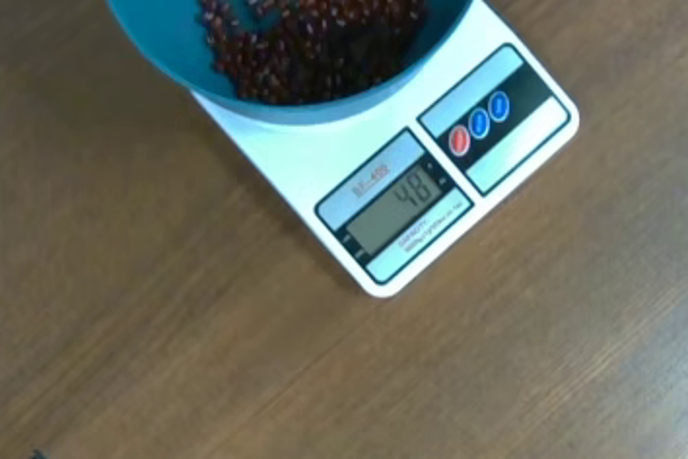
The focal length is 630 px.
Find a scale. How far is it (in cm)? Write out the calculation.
Location: (393, 176)
Endpoints: (288, 201), (499, 18)
Span in pixels = √((499 − 288)² + (201 − 18)²) = 279 px
True span ≈ 15.3 cm
Distance from the camera = focal length × true span ÷ span in pixels = 630 × 15.3 ÷ 279 = 34.5 cm
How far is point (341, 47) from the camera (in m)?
0.32
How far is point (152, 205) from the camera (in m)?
0.36
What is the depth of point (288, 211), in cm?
35.4
